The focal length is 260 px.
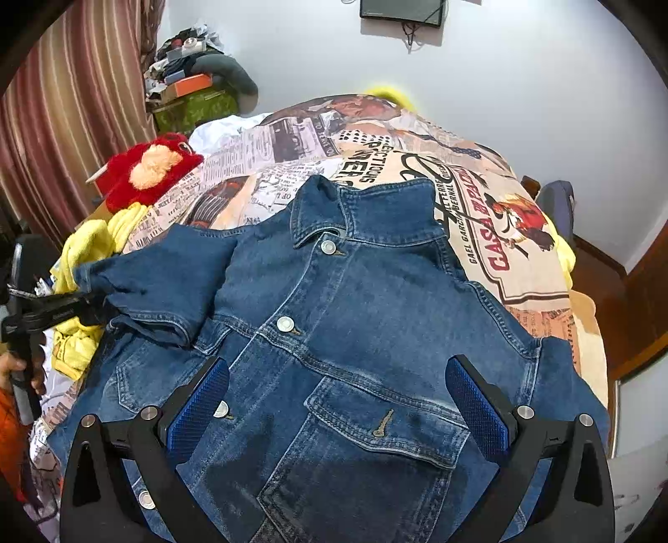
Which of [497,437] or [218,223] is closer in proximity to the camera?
[497,437]

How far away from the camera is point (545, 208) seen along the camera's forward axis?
1030mm

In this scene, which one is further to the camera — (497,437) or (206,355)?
(206,355)

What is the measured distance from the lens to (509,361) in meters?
0.21

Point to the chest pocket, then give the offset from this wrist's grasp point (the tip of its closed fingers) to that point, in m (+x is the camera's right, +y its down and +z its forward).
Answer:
(376, 422), offset (0.029, 0.072, 0.045)

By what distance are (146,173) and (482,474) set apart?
0.80 metres

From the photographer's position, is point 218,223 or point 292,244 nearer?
point 292,244

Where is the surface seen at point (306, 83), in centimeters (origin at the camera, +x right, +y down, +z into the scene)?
(-18.4, -119.7, 120.6)

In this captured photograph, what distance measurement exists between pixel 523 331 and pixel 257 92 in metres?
1.88

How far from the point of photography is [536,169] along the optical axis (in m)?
1.05

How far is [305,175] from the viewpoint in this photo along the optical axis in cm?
43.2

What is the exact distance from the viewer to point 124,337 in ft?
0.82

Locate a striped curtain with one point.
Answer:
[71, 105]

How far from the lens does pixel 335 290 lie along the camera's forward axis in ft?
0.86

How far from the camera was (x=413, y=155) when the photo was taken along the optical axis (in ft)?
1.37

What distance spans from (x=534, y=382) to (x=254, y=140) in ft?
2.30

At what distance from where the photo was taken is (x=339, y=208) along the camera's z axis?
31.4cm

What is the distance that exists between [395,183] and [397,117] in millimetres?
422

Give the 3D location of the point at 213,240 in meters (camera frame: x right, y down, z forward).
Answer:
(-0.172, -0.057, 0.328)

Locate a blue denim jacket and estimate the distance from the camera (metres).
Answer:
(355, 318), 0.244 metres

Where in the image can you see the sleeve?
(167,284)

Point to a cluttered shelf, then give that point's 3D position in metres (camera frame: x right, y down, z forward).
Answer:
(188,92), at (-0.839, -1.069, 0.972)

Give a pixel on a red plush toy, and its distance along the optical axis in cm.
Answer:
[146,171], 46.9 cm
